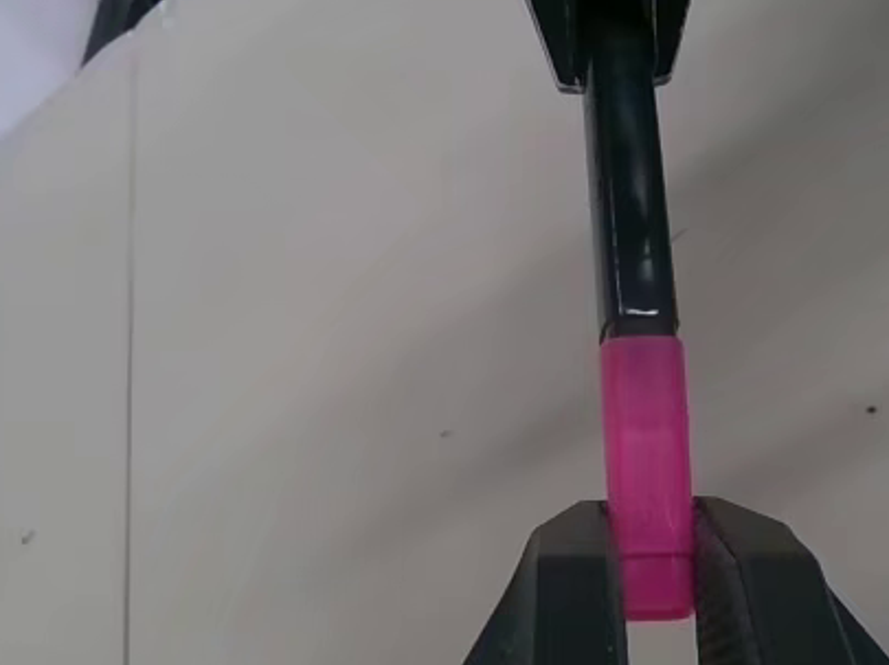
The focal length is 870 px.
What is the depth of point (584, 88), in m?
0.118
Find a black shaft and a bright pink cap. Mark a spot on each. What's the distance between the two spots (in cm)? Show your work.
Black shaft: pixel (626, 194), depth ≈ 10.9 cm
Bright pink cap: pixel (648, 444), depth ≈ 9.9 cm
Offset in the image plane ≈ 3.2 cm
Depth offset = 10.9 - 9.9 = 1.0 cm
Straight-line distance = √(offset in the image plane² + depth offset²) = √(3.2² + 1.0²) = 3.4 cm
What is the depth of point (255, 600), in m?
0.249
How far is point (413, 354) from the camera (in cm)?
26.0
